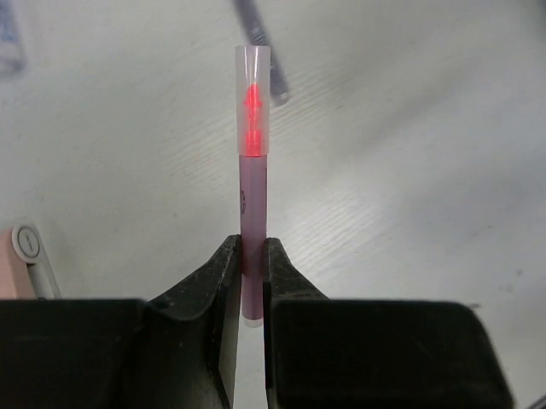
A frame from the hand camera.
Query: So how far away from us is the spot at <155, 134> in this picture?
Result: 23 centimeters
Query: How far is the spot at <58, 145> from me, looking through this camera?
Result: 22 centimeters
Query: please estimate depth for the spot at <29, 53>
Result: 22 centimeters
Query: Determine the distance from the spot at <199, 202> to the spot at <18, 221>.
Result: 12 centimeters
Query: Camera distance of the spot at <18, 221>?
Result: 22 centimeters
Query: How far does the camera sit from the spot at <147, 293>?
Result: 24 centimeters
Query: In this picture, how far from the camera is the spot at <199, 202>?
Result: 24 centimeters
